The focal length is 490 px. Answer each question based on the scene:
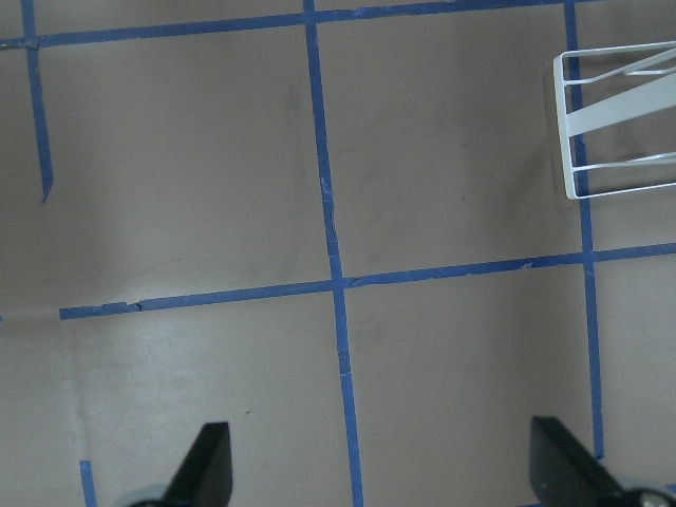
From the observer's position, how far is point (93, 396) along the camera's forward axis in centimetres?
44.5

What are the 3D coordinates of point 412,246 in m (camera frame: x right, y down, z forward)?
(0.066, -0.006, 0.452)

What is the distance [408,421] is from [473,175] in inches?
9.34

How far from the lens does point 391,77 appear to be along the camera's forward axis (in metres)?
0.442

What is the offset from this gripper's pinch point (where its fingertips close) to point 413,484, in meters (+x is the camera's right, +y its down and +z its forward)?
(0.058, 0.161, 0.305)

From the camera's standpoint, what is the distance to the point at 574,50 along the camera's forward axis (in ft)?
1.471

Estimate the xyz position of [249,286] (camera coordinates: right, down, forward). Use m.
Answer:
(-0.082, 0.030, 0.446)

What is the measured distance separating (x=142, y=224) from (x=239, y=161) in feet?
0.339

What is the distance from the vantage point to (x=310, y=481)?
0.460m

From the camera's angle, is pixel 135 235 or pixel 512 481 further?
pixel 512 481

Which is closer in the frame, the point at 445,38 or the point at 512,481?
the point at 445,38

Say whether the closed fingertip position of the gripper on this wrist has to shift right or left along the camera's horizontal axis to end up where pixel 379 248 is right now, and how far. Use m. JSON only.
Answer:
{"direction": "right", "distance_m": 0.024}

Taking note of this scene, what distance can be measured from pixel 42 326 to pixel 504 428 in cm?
43.5

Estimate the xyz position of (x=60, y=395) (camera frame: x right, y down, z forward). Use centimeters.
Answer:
(-25.3, 12.9, 44.3)

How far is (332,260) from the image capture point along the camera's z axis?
0.449m

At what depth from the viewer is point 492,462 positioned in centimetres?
46.8

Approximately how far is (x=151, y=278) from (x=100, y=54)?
201mm

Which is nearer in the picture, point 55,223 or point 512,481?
point 55,223

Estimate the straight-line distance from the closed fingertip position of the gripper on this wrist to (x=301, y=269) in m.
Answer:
0.295

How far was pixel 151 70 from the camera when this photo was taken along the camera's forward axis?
43.1 centimetres

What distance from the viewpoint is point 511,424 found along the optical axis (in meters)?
0.467

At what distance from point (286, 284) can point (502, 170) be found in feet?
0.734

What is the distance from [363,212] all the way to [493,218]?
12.1cm

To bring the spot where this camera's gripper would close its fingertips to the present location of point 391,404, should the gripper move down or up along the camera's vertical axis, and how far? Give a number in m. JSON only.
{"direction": "down", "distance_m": 0.083}

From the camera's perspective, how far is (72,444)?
0.446 m
